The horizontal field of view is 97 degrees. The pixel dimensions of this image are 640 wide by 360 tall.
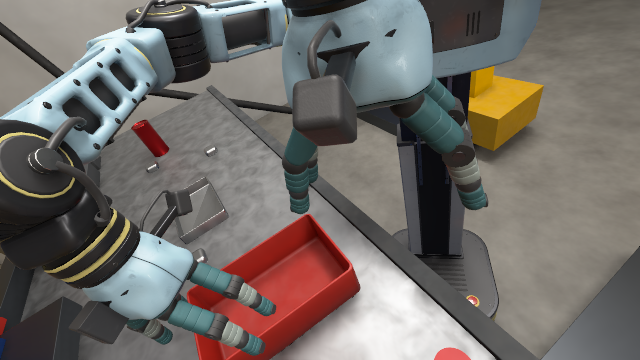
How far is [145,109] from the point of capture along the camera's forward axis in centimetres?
269.2

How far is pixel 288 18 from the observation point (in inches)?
19.84

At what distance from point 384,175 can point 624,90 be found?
5.995 ft

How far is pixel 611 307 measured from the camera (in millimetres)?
1089

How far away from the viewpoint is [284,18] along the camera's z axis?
495 mm

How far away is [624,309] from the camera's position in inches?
42.27

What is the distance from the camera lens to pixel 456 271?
121.9 cm

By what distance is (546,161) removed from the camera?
5.907 ft

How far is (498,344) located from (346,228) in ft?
1.175

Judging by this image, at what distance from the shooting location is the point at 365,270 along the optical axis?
23.73 inches

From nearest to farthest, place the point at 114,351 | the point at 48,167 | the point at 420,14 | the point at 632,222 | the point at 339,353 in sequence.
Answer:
the point at 420,14 → the point at 48,167 → the point at 339,353 → the point at 114,351 → the point at 632,222

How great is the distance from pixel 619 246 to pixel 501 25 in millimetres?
1511

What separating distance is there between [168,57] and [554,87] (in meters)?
2.896

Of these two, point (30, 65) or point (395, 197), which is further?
point (30, 65)

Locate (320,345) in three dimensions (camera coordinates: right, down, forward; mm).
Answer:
(1, 302, 521)

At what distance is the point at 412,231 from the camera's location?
1198 millimetres

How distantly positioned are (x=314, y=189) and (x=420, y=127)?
2.202 feet

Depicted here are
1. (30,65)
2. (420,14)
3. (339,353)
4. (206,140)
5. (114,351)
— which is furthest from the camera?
(30,65)

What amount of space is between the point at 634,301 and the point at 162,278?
63.65 inches

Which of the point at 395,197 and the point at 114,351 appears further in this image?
the point at 395,197

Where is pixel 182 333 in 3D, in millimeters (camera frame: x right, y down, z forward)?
(-296, 330, 614)

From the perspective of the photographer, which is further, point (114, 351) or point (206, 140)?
point (206, 140)

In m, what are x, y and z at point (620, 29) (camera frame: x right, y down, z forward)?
(2.770, -1.388, 2.631)
